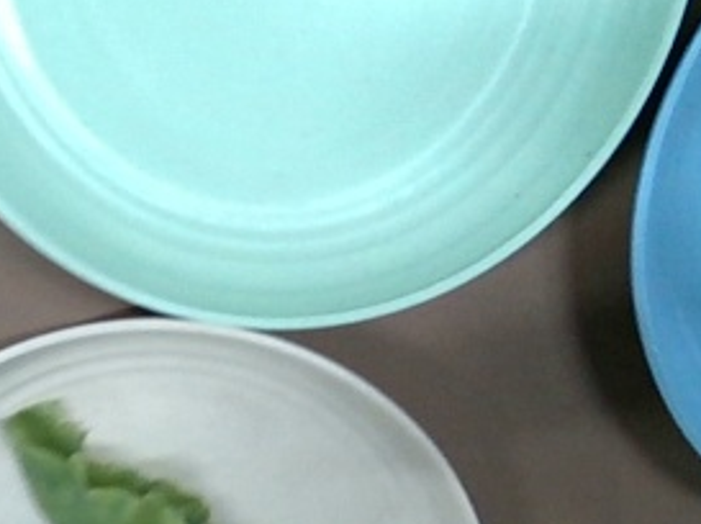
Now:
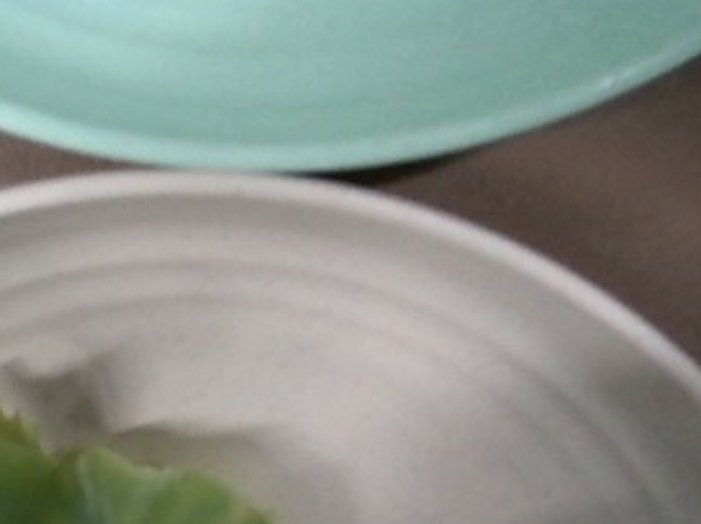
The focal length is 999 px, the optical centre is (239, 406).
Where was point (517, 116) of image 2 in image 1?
[364, 311]
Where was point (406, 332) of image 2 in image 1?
[311, 397]
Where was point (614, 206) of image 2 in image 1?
[417, 339]
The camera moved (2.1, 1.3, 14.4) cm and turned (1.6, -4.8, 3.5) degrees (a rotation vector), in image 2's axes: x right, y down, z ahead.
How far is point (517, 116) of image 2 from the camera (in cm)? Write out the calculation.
Same point in image 1: (364, 311)
Lens distortion: small
Without the rotation = (364, 311) rotated by (-1.6, 4.8, -3.5) degrees = (444, 328)
Parallax in y = 328 - 116 = 212 px
Pixels from centre = 328 - 406 = -78 px
Depth = (focal length * move down - pixels from centre * move ahead) / parallax = (999 * 1.3 - (-78) * 14.4) / 212 = (1298.7 - (-1123.2)) / 212 = 2421.9 / 212 = 11.4 cm
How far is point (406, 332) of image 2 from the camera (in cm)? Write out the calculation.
Same point in image 1: (311, 397)
Lens distortion: small
Without the rotation = (311, 397) rotated by (-1.6, 4.8, -3.5) degrees = (396, 418)
Parallax in y = 418 - 332 = 86 px
Pixels from centre = 418 - 406 = 12 px
Depth = (focal length * move down - pixels from centre * move ahead) / parallax = (999 * 1.3 - 12 * 14.4) / 86 = (1298.7 - 172.8) / 86 = 1125.9 / 86 = 13.1 cm
